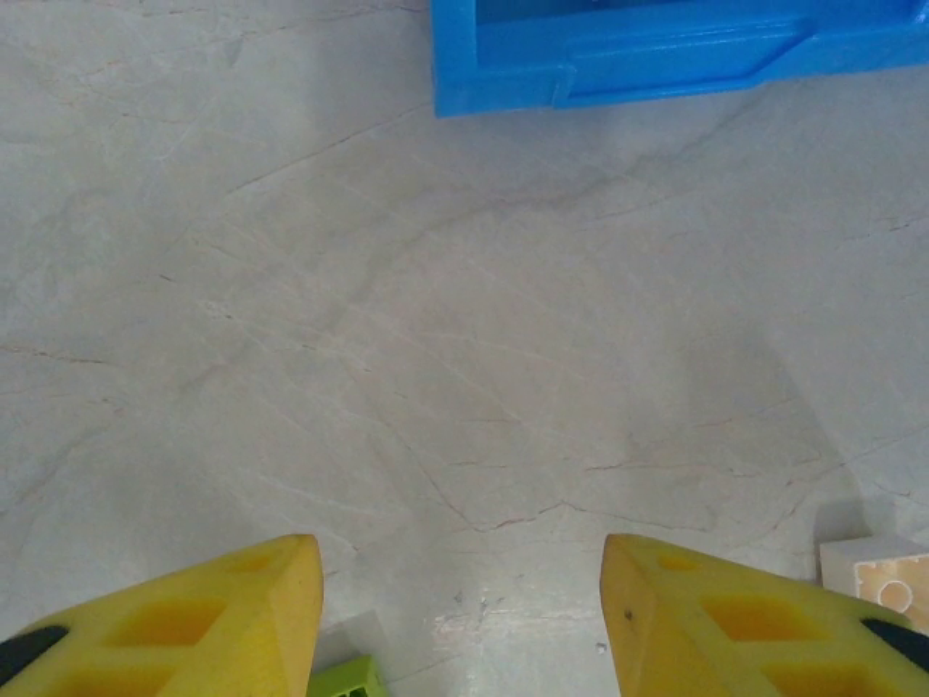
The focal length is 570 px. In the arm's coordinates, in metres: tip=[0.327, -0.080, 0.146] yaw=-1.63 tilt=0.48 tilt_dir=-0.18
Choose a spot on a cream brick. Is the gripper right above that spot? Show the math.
Cream brick: pixel (878, 574)
Where the gripper would land: (439, 447)
Offset right in the picture ≈ 0.162 m
Offset up in the picture ≈ -0.048 m
Picture right, in the arm's axes = (cos(yaw), sin(yaw)) = (cos(-1.63), sin(-1.63)) = (-0.059, -0.998)
Picture up, in the arm's axes = (-sin(yaw), cos(yaw)) = (0.998, -0.059)
Move = offset right × picture right + offset up × picture up = 0.162 × (-0.059, -0.998) + (-0.048) × (0.998, -0.059) = (-0.057, -0.159) m
New position = tip + move = (0.327, -0.080) + (-0.057, -0.159) = (0.270, -0.239) m
Distance to move = √((-0.057)² + (-0.159)²) = 0.169 m
Lined up (within 0.02 m)? 0.169 ≥ 0.02, so no
